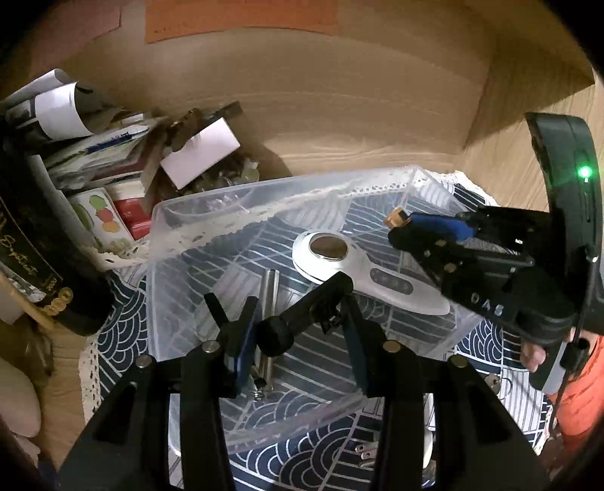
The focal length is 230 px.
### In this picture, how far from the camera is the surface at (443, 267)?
around 0.114 m

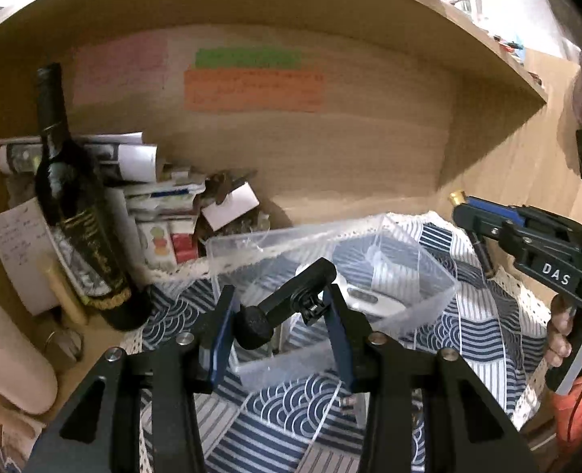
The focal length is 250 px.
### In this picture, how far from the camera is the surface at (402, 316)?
around 0.206 m

